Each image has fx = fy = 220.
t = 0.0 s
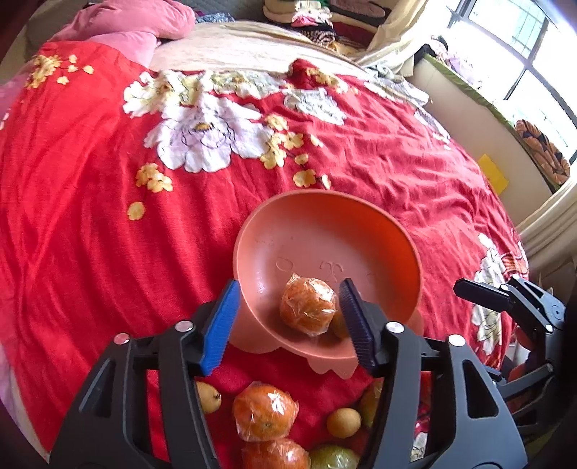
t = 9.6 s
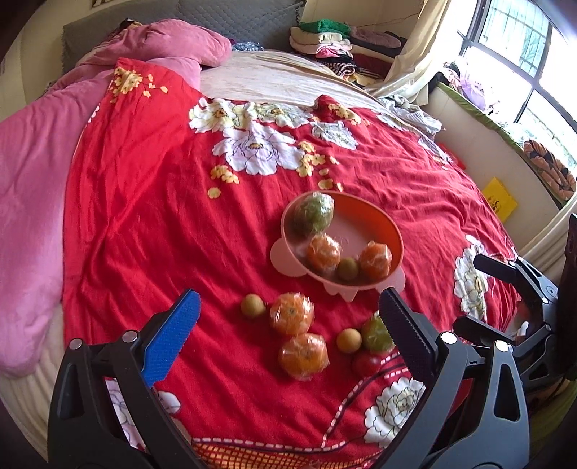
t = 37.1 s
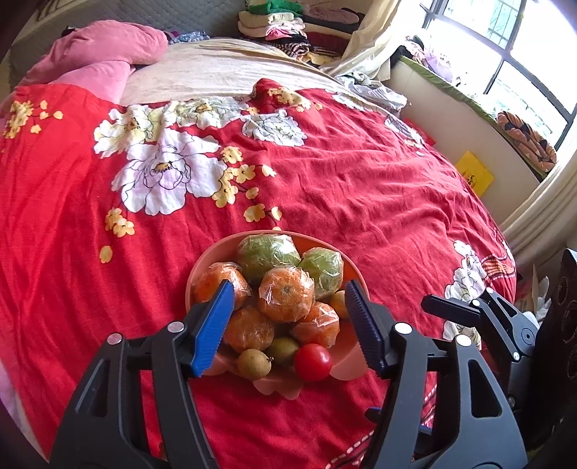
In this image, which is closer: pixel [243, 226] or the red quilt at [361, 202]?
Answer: pixel [243, 226]
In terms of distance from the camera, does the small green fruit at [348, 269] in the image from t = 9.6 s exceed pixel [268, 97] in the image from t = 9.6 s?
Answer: no
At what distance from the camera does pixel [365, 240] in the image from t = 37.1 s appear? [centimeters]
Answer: 23.5 centimetres
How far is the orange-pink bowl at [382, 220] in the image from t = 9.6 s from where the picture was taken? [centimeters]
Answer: 28.5 centimetres
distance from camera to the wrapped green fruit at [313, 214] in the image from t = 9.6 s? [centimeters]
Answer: 24.7 centimetres
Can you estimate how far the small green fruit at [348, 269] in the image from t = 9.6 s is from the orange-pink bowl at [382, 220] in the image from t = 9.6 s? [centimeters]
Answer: 9.9 centimetres
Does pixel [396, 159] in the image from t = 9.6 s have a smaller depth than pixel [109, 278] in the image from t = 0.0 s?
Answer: no
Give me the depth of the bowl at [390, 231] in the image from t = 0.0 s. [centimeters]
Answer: 19.1 centimetres
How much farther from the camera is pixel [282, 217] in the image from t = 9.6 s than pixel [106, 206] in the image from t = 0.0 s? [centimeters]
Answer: 11.0 centimetres
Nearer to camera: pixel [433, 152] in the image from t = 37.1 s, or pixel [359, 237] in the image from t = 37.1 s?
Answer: pixel [359, 237] in the image from t = 37.1 s
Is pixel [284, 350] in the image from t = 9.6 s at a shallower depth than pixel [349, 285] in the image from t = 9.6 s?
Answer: yes
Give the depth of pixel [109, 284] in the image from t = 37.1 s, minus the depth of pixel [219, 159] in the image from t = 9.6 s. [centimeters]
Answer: -16.5 centimetres
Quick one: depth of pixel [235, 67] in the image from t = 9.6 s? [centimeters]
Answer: 81.1 centimetres
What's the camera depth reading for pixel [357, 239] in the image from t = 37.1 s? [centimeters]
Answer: 23.7 centimetres
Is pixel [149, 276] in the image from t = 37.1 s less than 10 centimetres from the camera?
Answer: no
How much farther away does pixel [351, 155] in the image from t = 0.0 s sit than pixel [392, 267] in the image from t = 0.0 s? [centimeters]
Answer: 6.9 centimetres
